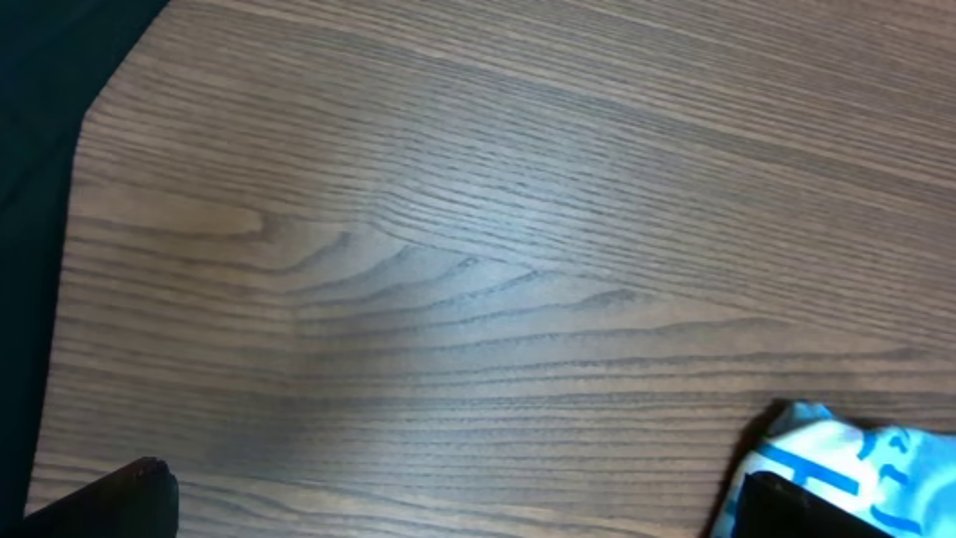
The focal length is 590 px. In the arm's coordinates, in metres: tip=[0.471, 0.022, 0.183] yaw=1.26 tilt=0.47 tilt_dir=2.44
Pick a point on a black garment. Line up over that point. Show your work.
Black garment: pixel (11, 31)
Where the gripper would land: (382, 343)
Error right in the picture ≈ -0.154 m
Error up in the picture ≈ 0.131 m
Picture right, in the arm's axes = (cos(yaw), sin(yaw)) = (cos(1.26), sin(1.26)) = (0.306, 0.952)
Picture up, in the arm's axes = (-sin(yaw), cos(yaw)) = (-0.952, 0.306)
Move = error right × picture right + error up × picture up = -0.154 × (0.306, 0.952) + 0.131 × (-0.952, 0.306) = (-0.172, -0.107) m
Goal = tip + move = (0.471, 0.022) + (-0.172, -0.107) = (0.299, -0.085) m
Length of the move = √((-0.172)² + (-0.107)²) = 0.203 m
Lined up before the move (within 0.02 m)? 0.203 ≥ 0.02, so no
